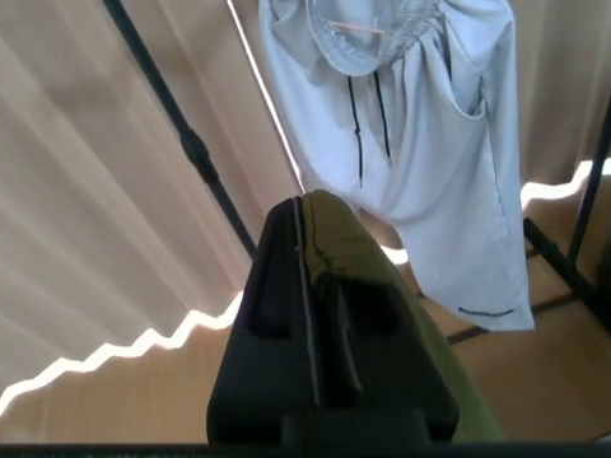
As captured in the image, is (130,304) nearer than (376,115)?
No

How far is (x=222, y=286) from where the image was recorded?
1.24m

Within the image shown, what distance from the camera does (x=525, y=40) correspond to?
892 millimetres

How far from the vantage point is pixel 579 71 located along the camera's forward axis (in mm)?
988

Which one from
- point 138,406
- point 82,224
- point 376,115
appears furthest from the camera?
point 138,406

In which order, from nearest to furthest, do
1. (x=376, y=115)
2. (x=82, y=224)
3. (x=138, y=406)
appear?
(x=376, y=115) → (x=82, y=224) → (x=138, y=406)

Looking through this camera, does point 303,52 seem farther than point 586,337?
No

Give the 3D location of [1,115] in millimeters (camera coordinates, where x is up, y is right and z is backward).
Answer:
(212, -564, -721)

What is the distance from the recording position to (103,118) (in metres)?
0.77

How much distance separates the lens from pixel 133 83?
0.74 m

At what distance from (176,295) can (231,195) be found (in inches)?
16.02

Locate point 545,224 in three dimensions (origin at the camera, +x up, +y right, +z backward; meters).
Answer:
(0.013, 0.713, -1.276)

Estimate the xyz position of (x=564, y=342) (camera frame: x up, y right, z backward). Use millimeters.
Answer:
(-291, 658, -1091)

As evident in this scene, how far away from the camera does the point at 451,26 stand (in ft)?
1.49

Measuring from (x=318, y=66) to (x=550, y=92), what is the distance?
2.109 feet

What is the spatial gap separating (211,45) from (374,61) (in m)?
0.34

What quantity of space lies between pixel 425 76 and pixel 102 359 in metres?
1.36

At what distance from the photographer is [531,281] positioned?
1.21m

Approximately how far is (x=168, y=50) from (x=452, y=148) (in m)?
0.52

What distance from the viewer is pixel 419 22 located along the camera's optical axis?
0.47m

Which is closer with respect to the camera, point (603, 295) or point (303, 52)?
point (303, 52)

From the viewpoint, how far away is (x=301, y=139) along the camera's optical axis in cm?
78.7

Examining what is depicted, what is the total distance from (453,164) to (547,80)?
1.936 feet
